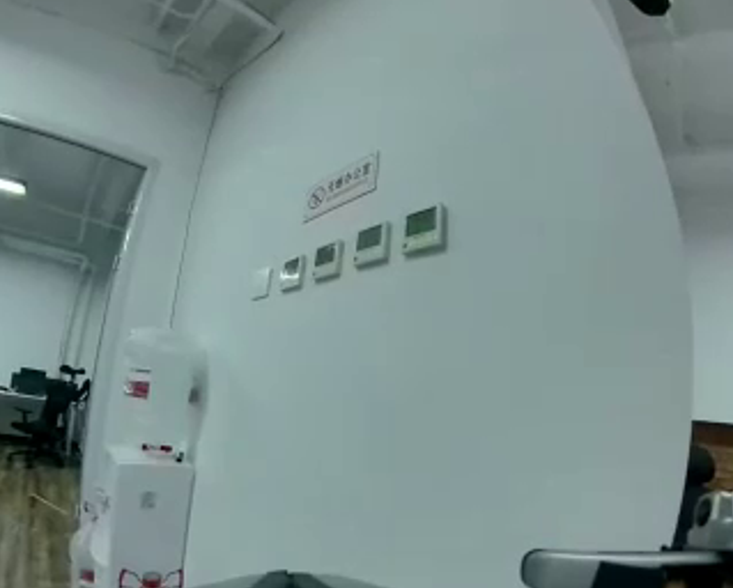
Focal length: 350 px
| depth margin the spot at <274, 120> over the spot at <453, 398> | 86 cm. |
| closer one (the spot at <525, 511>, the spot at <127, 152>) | The spot at <525, 511>. |
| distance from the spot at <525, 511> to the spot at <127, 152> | 229 cm. |
